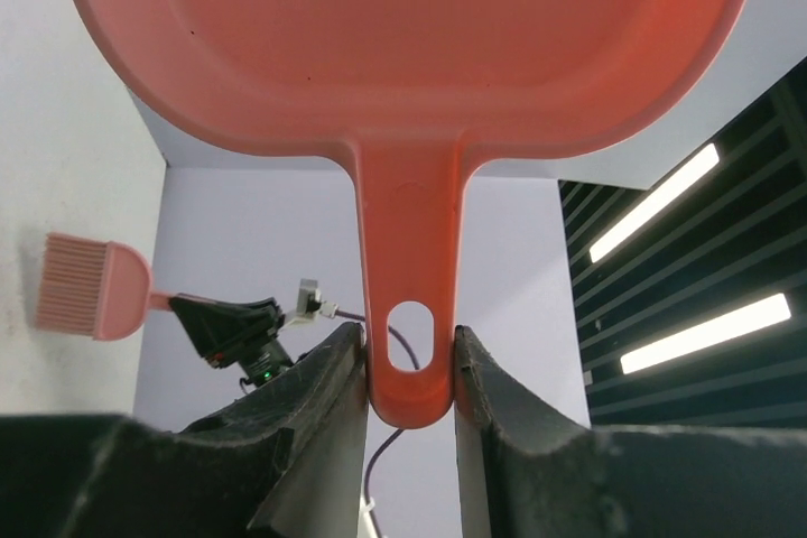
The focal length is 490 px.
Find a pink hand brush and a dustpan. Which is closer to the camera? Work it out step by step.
Pink hand brush: pixel (100, 297), depth ≈ 56.2 cm
Dustpan: pixel (409, 89), depth ≈ 12.5 cm
Comparison: 12.5 < 56.2
Answer: dustpan
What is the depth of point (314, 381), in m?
0.092
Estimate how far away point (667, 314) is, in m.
2.423
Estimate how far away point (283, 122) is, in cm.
11.7
